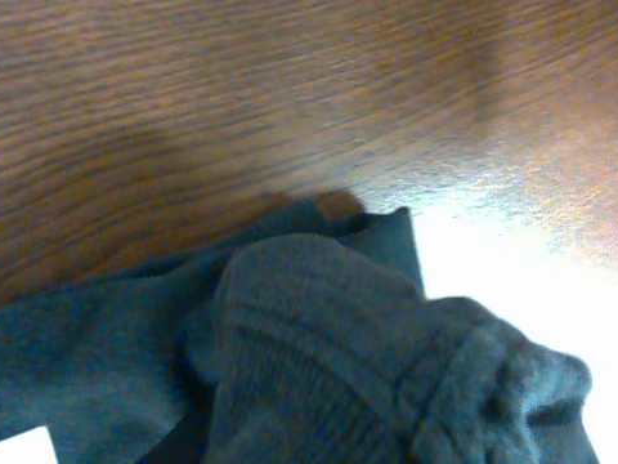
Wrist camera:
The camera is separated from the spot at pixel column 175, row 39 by 13 centimeters.
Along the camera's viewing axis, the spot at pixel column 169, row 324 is 12 centimeters out.
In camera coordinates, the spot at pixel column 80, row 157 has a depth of 13 centimeters.
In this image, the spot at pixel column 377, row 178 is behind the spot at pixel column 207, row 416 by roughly 10 centimeters.
